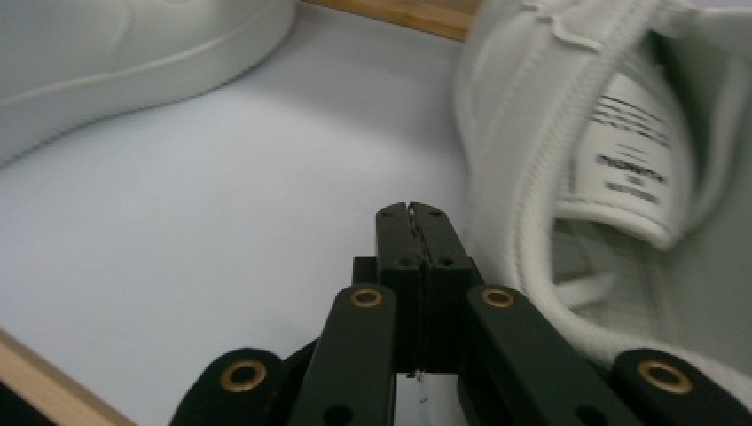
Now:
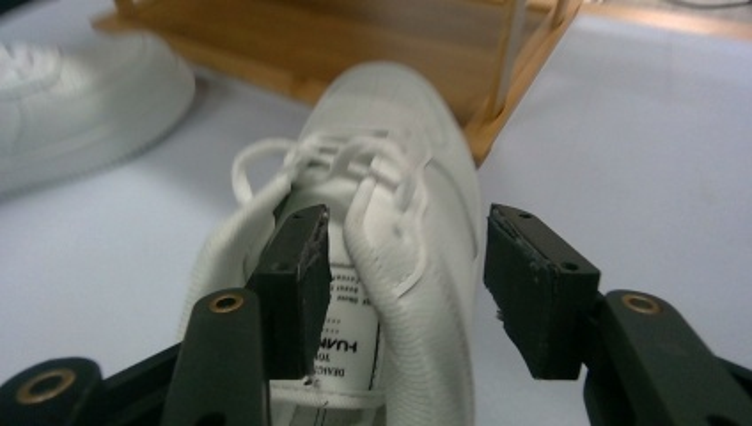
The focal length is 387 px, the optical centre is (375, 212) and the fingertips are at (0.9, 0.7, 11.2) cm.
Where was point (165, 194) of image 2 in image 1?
[289, 117]
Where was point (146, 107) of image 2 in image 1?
[255, 21]
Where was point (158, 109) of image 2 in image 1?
[265, 24]
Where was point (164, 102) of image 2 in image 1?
[270, 17]
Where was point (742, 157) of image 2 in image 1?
out of view
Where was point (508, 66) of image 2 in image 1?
out of view
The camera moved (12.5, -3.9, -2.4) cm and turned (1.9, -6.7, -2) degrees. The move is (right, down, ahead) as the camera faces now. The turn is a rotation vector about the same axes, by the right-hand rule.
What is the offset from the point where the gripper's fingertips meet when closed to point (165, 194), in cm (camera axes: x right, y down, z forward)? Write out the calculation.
Same point in image 1: (289, 117)
Lens distortion: small
Corrected for the turn = (289, 117) rotated by (-1.9, 6.7, 2) degrees = (339, 130)
Parallax in x = 339 - 165 = 174 px
Pixels from centre = 339 - 375 = -36 px
Depth = (focal length * move right - pixels from centre * move ahead) / parallax = (387 * 12.5 - (-36) * (-2.4)) / 174 = (4837.5 - 86.4) / 174 = 4751.1 / 174 = 27.3 cm
Right of the camera = (x - centre x) * depth / focal length = (165 - 375) * 27.3 / 387 = -14.8 cm
Down from the camera = (y - centre y) * depth / focal length = (194 - 212) * 27.3 / 387 = -1.3 cm
Offset = (right, down, depth) - fingertips = (-14.8, -1.3, 27.3) - (0.9, 0.7, 11.2) = (-15.7, -2.0, 16.1) cm
Would closing now pinch that exact spot? no
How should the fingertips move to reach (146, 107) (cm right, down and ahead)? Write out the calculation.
Same point in image 1: (255, 21)
Lens distortion: small
Corrected for the turn = (255, 21) rotated by (-1.9, 6.7, 2) degrees = (311, 39)
Parallax in x = 311 - 146 = 165 px
Pixels from centre = 311 - 375 = -64 px
Depth = (focal length * move right - pixels from centre * move ahead) / parallax = (387 * 12.5 - (-64) * (-2.4)) / 165 = (4837.5 - 153.6) / 165 = 4683.9 / 165 = 28.4 cm
Right of the camera: about -17.0 cm
Down from the camera: about -7.8 cm
Offset = (right, down, depth) - fingertips = (-17.0, -7.8, 28.4) - (0.9, 0.7, 11.2) = (-17.9, -8.5, 17.2) cm
Would closing now pinch that exact spot? no
